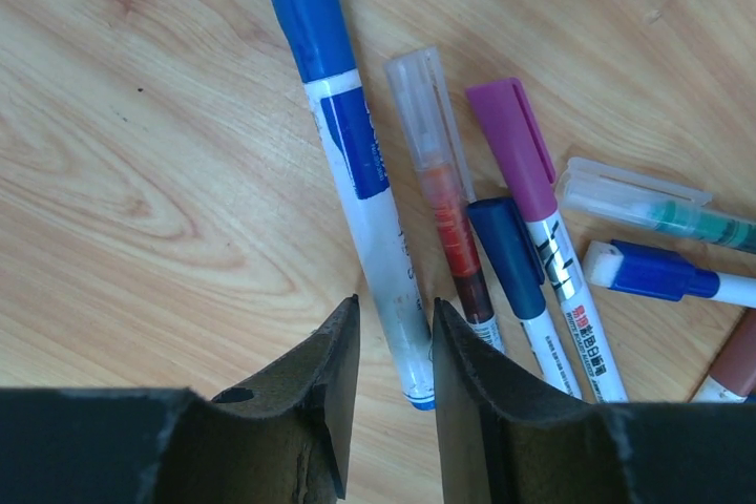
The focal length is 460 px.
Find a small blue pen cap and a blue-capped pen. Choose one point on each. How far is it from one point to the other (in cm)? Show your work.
Small blue pen cap: pixel (656, 275), depth ~ 13.6 cm
Blue-capped pen: pixel (496, 219), depth ~ 13.0 cm
Gap across the image ~ 5.2 cm
Depth gap = 13.6 - 13.0 = 0.6 cm
Total distance = sqrt(gap across the image**2 + depth gap**2) = sqrt(5.2**2 + 0.6**2) = 5.2 cm
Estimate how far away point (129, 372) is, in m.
0.173
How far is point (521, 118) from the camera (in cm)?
12.0
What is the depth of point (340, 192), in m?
0.123
